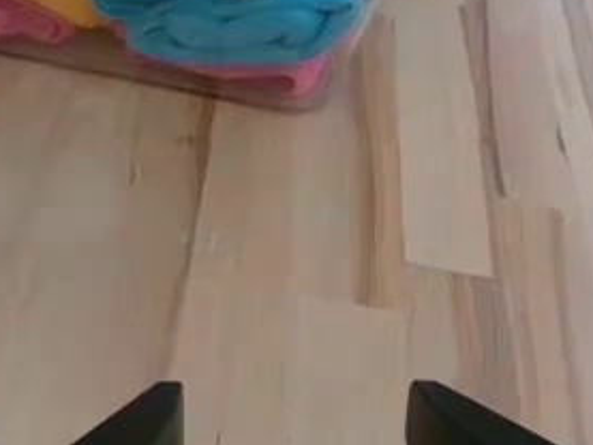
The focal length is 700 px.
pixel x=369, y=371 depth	27 centimeters
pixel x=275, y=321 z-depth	28 centimeters
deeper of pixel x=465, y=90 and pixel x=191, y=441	Pixel x=465, y=90
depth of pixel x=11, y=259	26 centimeters
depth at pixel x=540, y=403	28 centimeters
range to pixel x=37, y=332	25 centimeters
